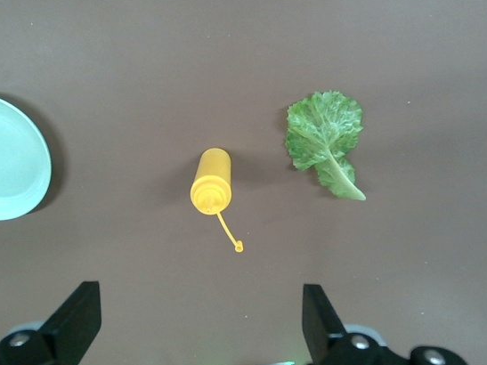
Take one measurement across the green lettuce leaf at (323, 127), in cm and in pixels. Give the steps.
Actual size ≈ 13.7 cm
Opposite edges: (322, 94), (326, 186)
Size in the image = √((326 − 322)² + (186 − 94)²) = 92 px
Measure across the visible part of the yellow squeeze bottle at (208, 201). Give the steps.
Actual size ≈ 4.0 cm
Opposite edges: (194, 204), (229, 199)
Size in the image = √((229 − 194)² + (204 − 199)²) = 35 px
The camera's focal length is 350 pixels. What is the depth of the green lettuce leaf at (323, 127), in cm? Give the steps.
Depth = focal length × actual size ÷ size in the image = 350 × 13.7 ÷ 92 = 52.1 cm
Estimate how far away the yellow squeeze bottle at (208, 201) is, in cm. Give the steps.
Depth = focal length × actual size ÷ size in the image = 350 × 4.0 ÷ 35 = 40.0 cm
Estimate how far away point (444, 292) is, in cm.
60.3
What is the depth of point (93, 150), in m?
0.526
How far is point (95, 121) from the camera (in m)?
0.511
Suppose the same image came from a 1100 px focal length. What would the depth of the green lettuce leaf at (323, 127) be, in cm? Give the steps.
Depth = focal length × actual size ÷ size in the image = 1100 × 13.7 ÷ 92 = 163.8 cm
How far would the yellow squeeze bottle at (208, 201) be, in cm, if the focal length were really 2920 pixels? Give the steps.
Depth = focal length × actual size ÷ size in the image = 2920 × 4.0 ÷ 35 = 333.7 cm
